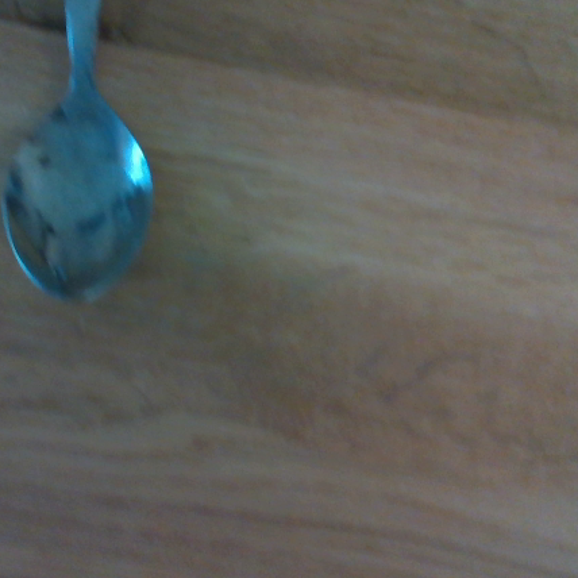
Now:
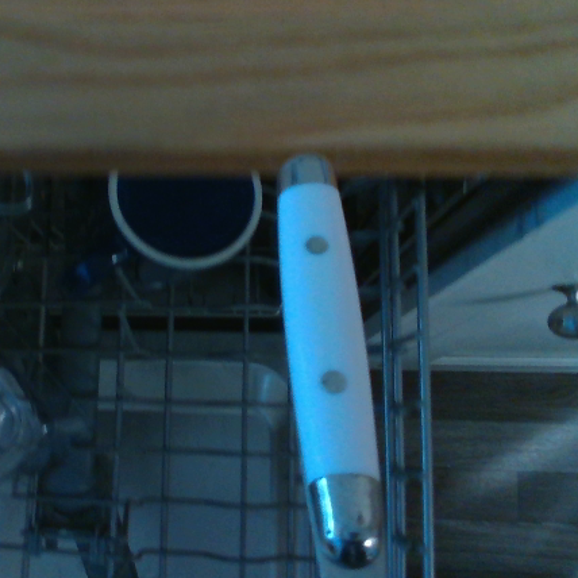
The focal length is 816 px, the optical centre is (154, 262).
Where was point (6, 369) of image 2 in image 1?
out of view
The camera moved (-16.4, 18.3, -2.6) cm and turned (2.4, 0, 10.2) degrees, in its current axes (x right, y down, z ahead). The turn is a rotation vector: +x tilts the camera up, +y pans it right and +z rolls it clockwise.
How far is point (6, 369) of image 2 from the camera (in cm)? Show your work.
In image 1: out of view, so can't triangulate
Depth ~ 43.9 cm
